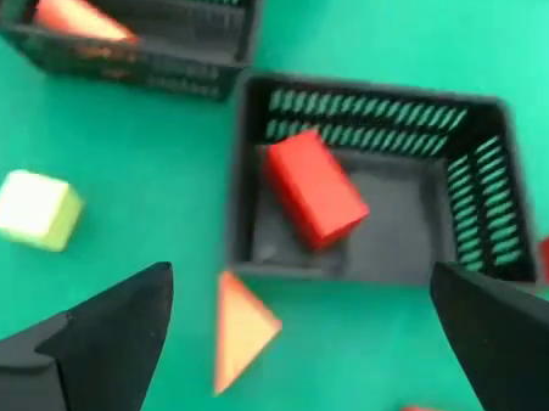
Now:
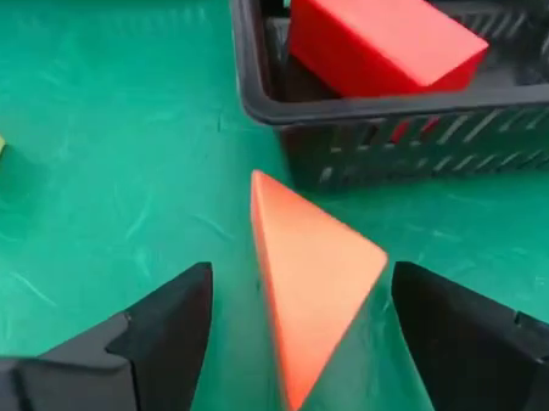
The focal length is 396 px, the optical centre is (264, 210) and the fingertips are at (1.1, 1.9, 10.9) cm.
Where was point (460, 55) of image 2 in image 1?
[347, 219]
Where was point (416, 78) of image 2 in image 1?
[319, 230]
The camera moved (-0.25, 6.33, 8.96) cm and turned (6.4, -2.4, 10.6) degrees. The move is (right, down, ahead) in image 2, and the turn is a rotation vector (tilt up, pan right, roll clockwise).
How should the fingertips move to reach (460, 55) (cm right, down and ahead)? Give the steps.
Match in image 1: (347, 219)
Lens distortion: small
Corrected for the turn = (347, 219) rotated by (-6.4, 2.4, -10.6) degrees = (369, 246)
Disparity in y = 246 − 55 = 191 px
Pixels from centre = 246 − 210 = 36 px
Depth = (focal length × move down − pixels from centre × move ahead) ÷ disparity = (396 × 6.33 − 36 × 8.96) ÷ 191 = (2506.68 − 322.56) ÷ 191 = 2184.12 ÷ 191 = 11.4 cm
Right of the camera = (x − centre x) × depth ÷ focal length = (460 − 264) × 11.4 ÷ 396 = 5.6 cm
Down from the camera = (y − centre y) × depth ÷ focal length = (55 − 210) × 11.4 ÷ 396 = -4.5 cm
Offset = (right, down, depth) − fingertips = (5.6, -4.5, 11.4) − (1.1, 1.9, 10.9) = (4.5, -6.4, 0.5) cm
Would the fingertips close on that exact spot? no
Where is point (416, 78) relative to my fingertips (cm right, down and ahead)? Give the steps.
Match in image 1: (319, 230)
Lens distortion: small
Corrected for the turn = (319, 230) rotated by (-6.4, 2.4, -10.6) degrees = (344, 263)
Disparity in y = 263 − 78 = 185 px
Pixels from centre = 263 − 210 = 53 px
Depth = (focal length × move down − pixels from centre × move ahead) ÷ disparity = (396 × 6.33 − 53 × 8.96) ÷ 185 = (2506.68 − 474.88) ÷ 185 = 2031.8 ÷ 185 = 11.0 cm
Right of the camera = (x − centre x) × depth ÷ focal length = (416 − 264) × 11.0 ÷ 396 = 4.2 cm
Down from the camera = (y − centre y) × depth ÷ focal length = (78 − 210) × 11.0 ÷ 396 = -3.7 cm
Offset = (right, down, depth) − fingertips = (4.2, -3.7, 11.0) − (1.1, 1.9, 10.9) = (3.1, -5.6, 0.1) cm
Would the fingertips close on that exact spot? no
